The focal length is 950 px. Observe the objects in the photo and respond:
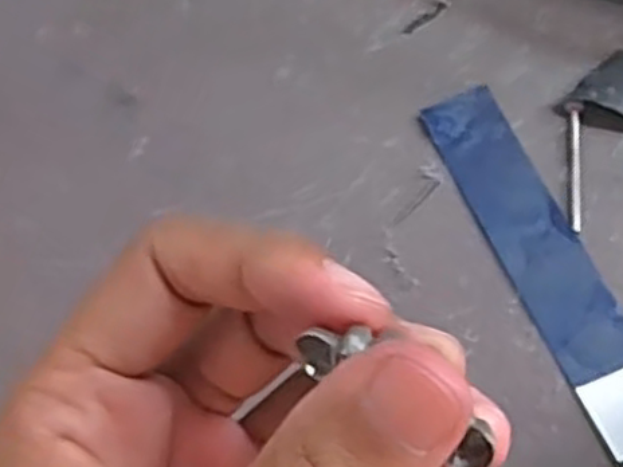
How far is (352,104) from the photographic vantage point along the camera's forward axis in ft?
0.854

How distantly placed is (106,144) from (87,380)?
10.6 centimetres

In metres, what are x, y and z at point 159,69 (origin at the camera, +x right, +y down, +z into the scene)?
(-0.043, -0.047, 0.269)

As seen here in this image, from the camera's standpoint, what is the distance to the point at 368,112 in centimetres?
25.9

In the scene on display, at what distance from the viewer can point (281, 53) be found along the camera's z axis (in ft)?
0.883

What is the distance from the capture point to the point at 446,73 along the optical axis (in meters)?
0.265

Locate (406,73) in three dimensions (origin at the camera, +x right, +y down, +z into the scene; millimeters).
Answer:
(27, -45, 265)

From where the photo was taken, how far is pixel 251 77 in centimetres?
26.6

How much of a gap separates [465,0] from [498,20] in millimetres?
12

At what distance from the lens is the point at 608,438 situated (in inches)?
8.54

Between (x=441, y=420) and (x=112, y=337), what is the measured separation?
0.209 ft

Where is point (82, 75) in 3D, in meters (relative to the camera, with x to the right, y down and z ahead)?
(-0.064, -0.045, 0.267)

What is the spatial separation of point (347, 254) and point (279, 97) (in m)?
0.052

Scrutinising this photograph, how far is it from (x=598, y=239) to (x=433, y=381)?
0.125m

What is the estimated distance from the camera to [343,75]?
265 millimetres

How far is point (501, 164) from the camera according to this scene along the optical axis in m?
0.249

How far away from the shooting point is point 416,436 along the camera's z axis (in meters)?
0.132

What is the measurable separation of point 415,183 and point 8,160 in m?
0.108
